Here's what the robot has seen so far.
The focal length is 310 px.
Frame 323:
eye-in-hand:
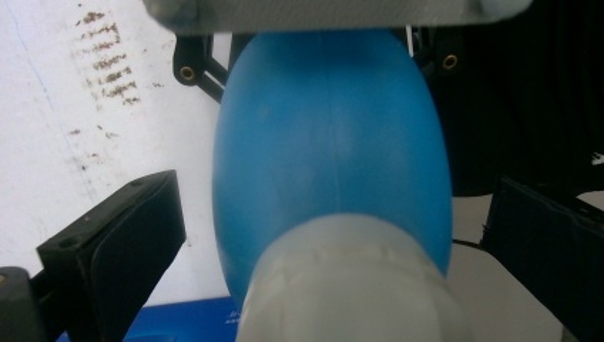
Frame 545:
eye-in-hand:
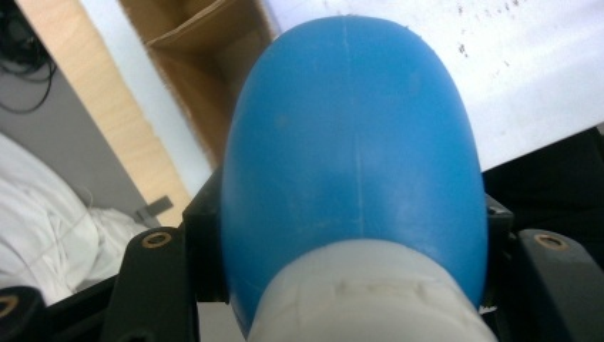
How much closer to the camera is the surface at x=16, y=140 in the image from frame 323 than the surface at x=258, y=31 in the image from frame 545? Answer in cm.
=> 12.1 cm
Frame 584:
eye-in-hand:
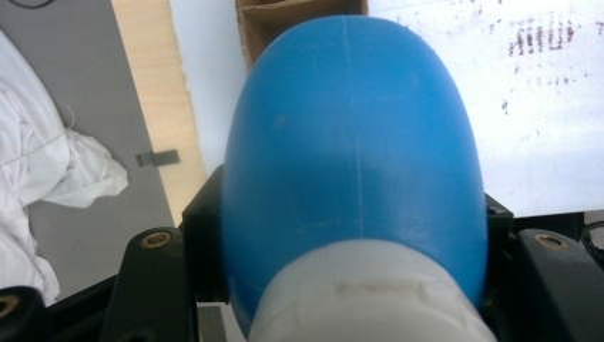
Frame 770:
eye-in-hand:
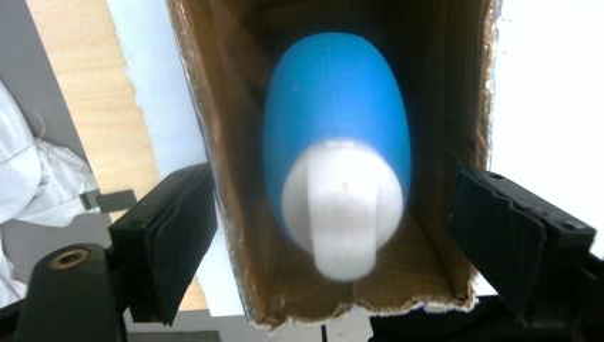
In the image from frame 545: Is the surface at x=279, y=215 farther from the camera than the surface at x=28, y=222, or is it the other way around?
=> The surface at x=28, y=222
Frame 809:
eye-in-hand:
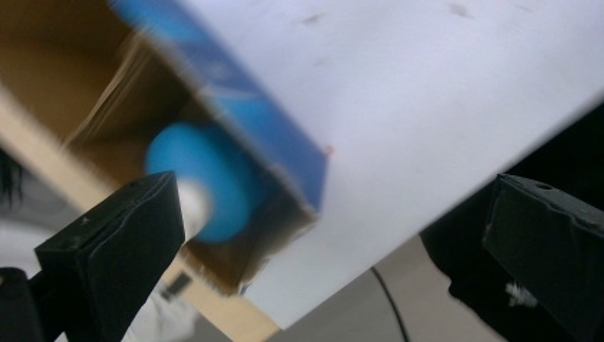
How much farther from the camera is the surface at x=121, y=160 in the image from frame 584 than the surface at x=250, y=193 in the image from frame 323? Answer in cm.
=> 111.0 cm
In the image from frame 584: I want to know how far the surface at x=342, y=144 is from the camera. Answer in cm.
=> 6.7 cm
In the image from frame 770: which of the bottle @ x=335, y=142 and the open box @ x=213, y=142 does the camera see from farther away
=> The open box
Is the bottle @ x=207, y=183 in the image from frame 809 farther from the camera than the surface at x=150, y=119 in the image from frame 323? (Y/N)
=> N
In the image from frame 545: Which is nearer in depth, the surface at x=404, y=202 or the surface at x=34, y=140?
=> The surface at x=404, y=202
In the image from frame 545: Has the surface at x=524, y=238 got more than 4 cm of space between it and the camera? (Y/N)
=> Y
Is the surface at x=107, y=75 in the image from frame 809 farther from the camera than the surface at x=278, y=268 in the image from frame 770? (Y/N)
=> Y
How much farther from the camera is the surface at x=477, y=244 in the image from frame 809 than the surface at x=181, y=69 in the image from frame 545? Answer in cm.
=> 19.3 cm
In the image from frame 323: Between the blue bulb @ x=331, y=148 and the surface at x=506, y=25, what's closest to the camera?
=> The blue bulb @ x=331, y=148
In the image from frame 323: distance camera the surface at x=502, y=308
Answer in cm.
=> 104.3 cm
